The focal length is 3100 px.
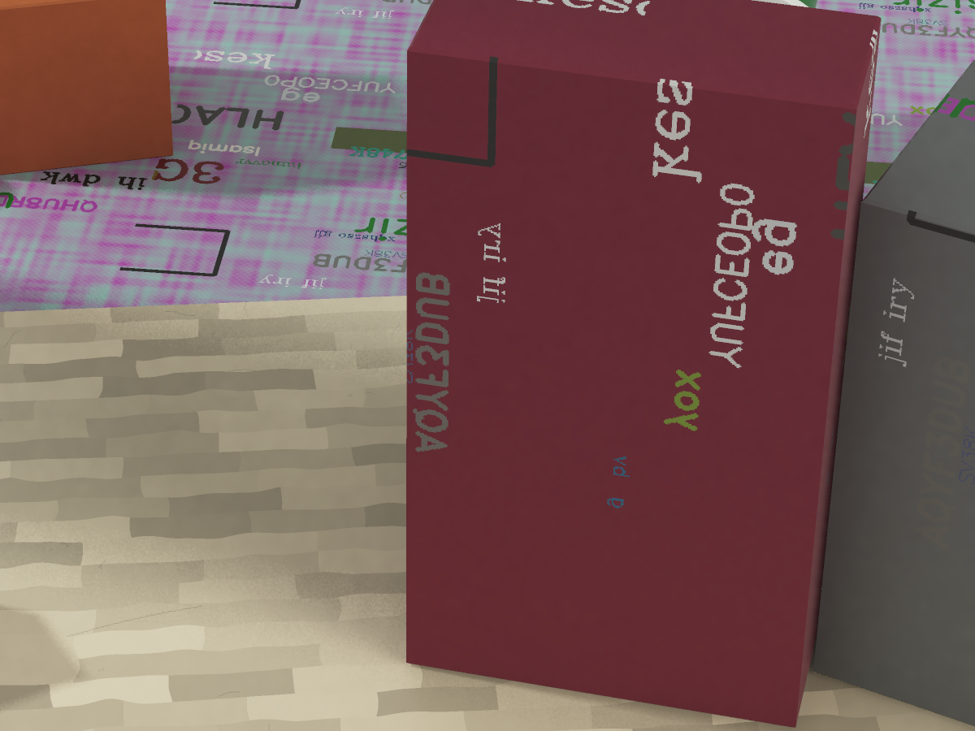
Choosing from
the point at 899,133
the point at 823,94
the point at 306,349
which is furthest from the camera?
the point at 899,133

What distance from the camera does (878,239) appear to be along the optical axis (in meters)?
0.648

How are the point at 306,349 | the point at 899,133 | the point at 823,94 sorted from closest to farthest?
the point at 823,94, the point at 306,349, the point at 899,133

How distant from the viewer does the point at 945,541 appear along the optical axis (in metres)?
0.681

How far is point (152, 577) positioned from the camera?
29.33 inches

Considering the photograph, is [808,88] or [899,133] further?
[899,133]

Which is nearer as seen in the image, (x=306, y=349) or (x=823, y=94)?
(x=823, y=94)

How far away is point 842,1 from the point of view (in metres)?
0.987

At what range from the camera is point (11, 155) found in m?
0.891

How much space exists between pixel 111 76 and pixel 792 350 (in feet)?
0.997

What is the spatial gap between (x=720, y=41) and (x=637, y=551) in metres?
0.122

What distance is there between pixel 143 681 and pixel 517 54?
0.184m

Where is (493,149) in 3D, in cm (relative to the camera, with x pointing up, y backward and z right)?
(4.4, -63.4, 0.1)

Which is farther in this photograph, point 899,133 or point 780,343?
point 899,133

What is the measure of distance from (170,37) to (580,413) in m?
0.336

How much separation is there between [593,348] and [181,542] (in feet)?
0.481

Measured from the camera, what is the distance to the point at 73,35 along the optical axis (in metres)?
0.873

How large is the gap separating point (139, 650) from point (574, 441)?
0.123 m

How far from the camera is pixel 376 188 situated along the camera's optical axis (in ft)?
2.927

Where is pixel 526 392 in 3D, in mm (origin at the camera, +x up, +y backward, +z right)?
(-6, -667, 8)

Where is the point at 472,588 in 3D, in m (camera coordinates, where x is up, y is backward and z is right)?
(-0.051, -0.702, -0.003)

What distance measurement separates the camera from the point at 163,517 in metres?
0.764

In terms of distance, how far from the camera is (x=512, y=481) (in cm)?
68.2
